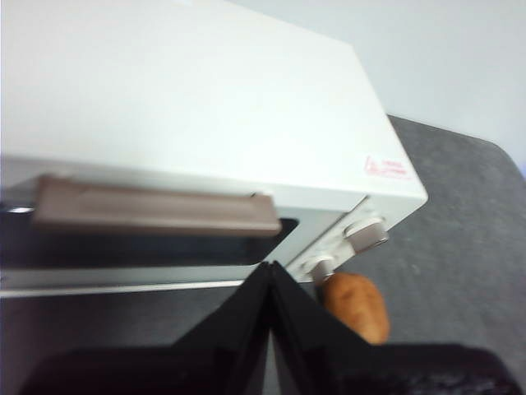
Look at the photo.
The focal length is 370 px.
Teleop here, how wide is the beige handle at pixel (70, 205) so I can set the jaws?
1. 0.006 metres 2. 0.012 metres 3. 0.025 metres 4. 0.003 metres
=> 3.
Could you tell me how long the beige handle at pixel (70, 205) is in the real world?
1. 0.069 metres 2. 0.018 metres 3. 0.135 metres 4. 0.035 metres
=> 3.
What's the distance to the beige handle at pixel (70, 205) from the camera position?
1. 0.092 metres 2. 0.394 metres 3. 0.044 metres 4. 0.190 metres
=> 4.
